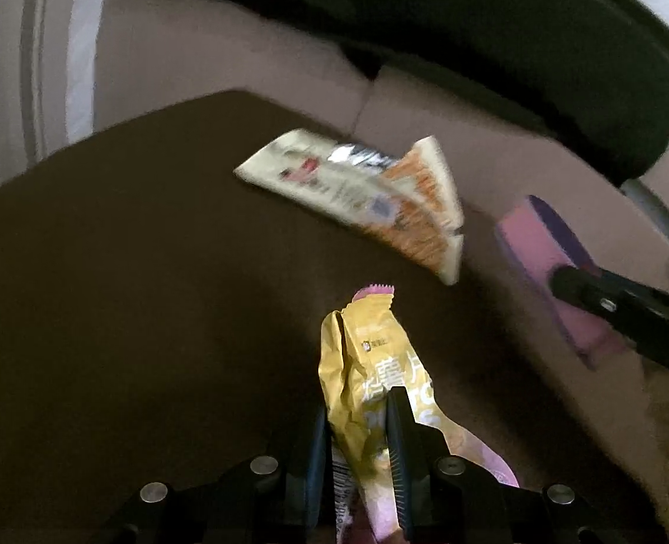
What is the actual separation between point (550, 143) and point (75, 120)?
731 millimetres

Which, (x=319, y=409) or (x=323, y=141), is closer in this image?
(x=319, y=409)

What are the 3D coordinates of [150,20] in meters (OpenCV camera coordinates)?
(-0.275, -0.375, 0.387)

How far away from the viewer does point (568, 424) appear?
0.194m

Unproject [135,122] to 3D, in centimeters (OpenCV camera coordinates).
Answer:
(-18.0, -13.7, 27.2)

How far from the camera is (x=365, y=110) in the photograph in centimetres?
37.2

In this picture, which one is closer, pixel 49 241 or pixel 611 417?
pixel 49 241

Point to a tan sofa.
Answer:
(472, 149)

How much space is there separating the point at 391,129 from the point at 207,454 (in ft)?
1.166

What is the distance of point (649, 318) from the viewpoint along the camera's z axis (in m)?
0.106

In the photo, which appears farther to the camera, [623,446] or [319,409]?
[623,446]

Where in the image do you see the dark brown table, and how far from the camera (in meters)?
(89, 285), 0.154 meters

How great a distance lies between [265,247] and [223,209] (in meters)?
0.043

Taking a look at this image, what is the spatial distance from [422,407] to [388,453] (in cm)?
3.0

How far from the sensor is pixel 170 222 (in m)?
0.203

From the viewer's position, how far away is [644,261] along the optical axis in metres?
0.315

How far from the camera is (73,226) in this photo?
6.87 inches

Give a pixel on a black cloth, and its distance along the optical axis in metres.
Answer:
(442, 21), 0.263 metres

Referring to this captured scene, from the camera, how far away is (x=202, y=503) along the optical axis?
65mm

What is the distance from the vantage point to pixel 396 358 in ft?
0.396
